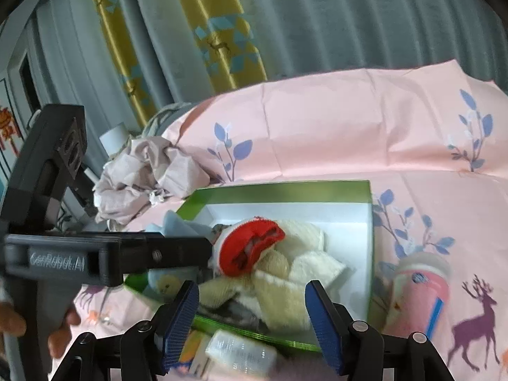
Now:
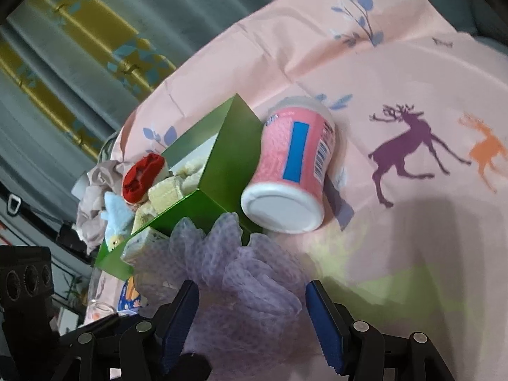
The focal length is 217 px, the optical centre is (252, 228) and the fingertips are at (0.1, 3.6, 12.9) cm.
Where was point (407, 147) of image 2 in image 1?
[475, 333]
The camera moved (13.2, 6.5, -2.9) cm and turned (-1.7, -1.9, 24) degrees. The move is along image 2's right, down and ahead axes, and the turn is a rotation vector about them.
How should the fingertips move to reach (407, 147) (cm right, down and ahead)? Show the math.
Same point in image 1: (475, 333)
Lens distortion: too large to triangulate
Estimated depth ≈ 12.8 cm
Right of the camera ≈ 12.0 cm
Down from the camera ≈ -6.3 cm
From the fingertips = (right, down, depth) − fingertips = (12.0, -6.3, 12.8) − (0.1, 3.6, 12.9) = (11.9, -9.9, -0.1) cm
If I closed now, would that point be between the fingertips? no
